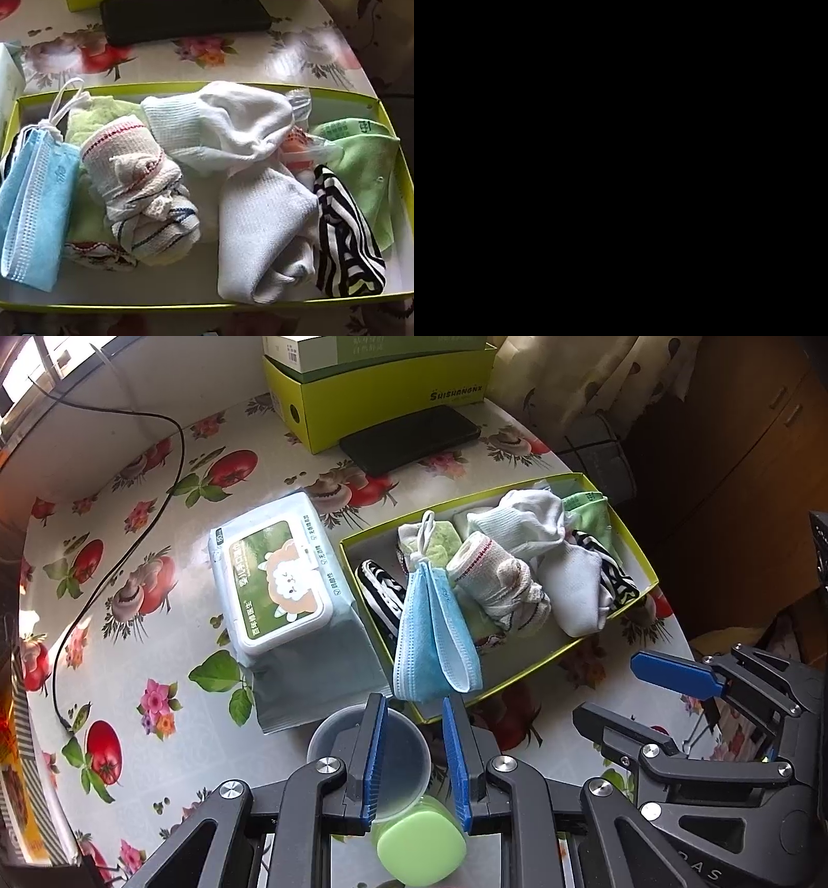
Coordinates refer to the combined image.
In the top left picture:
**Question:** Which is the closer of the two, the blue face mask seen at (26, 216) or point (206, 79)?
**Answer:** The blue face mask seen at (26, 216)

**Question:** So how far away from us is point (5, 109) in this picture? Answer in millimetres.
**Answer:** Approx. 245 mm

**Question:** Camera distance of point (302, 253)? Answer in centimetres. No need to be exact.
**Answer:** Approx. 20 cm

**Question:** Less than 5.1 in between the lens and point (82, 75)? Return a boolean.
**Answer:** False

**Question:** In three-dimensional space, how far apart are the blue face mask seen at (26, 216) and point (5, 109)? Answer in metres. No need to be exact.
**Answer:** Approx. 0.11 m

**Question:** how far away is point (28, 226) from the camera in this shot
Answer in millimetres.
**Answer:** Approx. 170 mm

